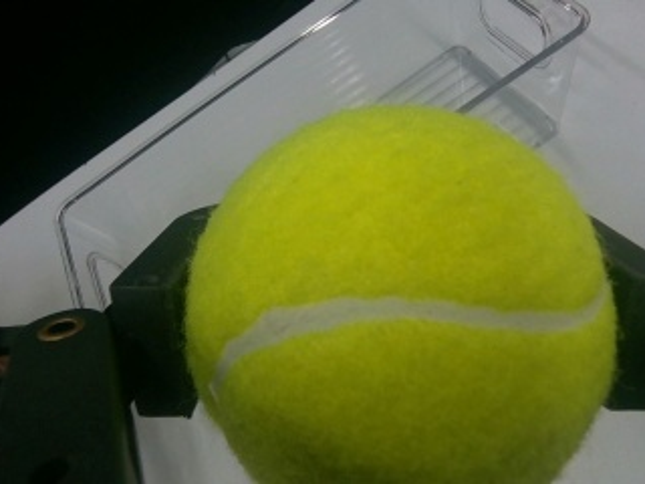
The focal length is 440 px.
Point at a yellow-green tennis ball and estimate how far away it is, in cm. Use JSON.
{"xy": [400, 319], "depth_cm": 5.5}
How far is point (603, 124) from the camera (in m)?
0.24
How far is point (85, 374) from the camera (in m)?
0.06
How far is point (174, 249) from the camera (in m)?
0.08
